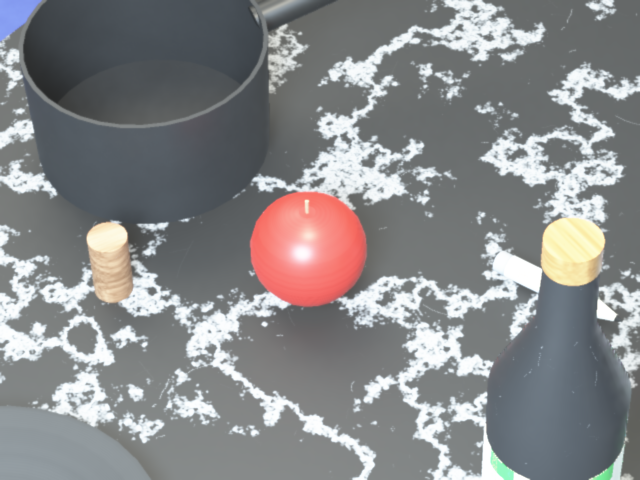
### Which one's nearer, the bottle at 559,375 or the pot at 151,85?
The bottle is closer to the camera.

### Could you figure out which of the spot at pixel 502,434 and the spot at pixel 81,416 is farther away?
The spot at pixel 81,416 is farther.

### I want to know how far the spot at pixel 492,345 is from the camera. Report lengths in m. A rough figure will do.
The camera is 1.4 m from the spot at pixel 492,345.

### I want to know how far the cylinder at 110,262 is from the camera. Report lengths in m. A rough figure will do.
Roughly 1.4 m from the viewpoint.

### I want to know how far the spot at pixel 161,107 is from the camera. Report lengths in m. A rough figure will do.
Depth: 1.6 m.

### More than 3 m between the camera and the spot at pixel 474,236? True or false?
False

### Would you say the spot at pixel 338,160 sits under 2 m away from the camera? True or false?
True

